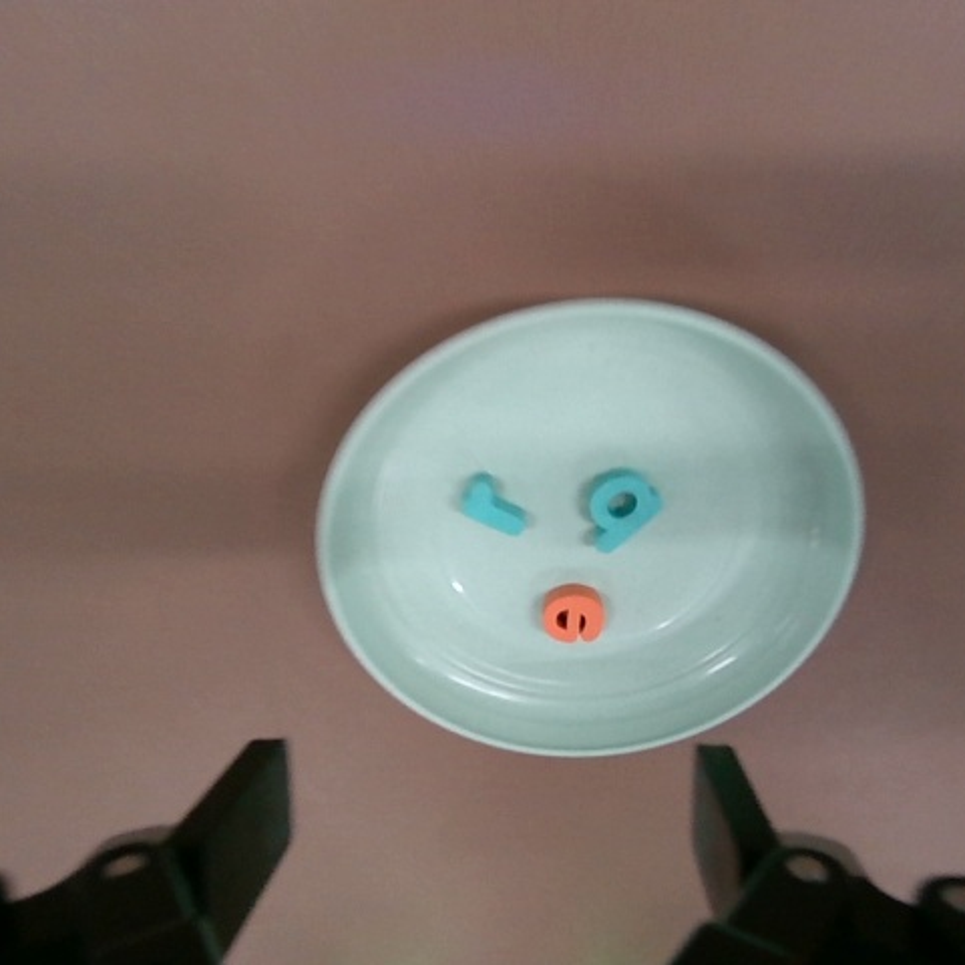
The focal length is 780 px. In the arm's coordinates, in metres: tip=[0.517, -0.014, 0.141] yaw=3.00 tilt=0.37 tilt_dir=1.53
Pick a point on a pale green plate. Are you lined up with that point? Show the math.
Pale green plate: pixel (551, 397)
Going straight down, the gripper lands at: (500, 469)
Gap right in the picture ≈ 0.019 m
Gap up in the picture ≈ 0.028 m
Picture right, in the arm's axes = (cos(yaw), sin(yaw)) = (cos(3.00), sin(3.00)) = (-0.990, 0.141)
Picture up, in the arm's axes = (-sin(yaw), cos(yaw)) = (-0.141, -0.990)
Move = gap right × picture right + gap up × picture up = 0.019 × (-0.990, 0.141) + 0.028 × (-0.141, -0.990) = (-0.023, -0.025) m
New position = tip + move = (0.517, -0.014) + (-0.023, -0.025) = (0.494, -0.039) m
Distance to move = √((-0.023)² + (-0.025)²) = 0.034 m
Lined up (within 0.02 m)? 0.034 ≥ 0.02, so no
